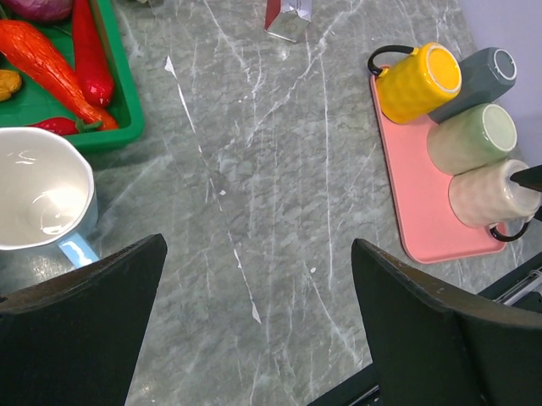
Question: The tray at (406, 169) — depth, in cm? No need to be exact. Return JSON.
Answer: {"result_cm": 49}

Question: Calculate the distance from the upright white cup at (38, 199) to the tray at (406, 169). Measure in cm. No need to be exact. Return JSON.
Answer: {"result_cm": 46}

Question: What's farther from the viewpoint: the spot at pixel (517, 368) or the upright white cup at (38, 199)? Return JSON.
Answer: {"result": "upright white cup at (38, 199)"}

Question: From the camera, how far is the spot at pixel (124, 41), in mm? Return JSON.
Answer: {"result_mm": 372}

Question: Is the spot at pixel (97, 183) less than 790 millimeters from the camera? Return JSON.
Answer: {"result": true}

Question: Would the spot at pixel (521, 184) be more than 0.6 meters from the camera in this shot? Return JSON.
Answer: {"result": false}

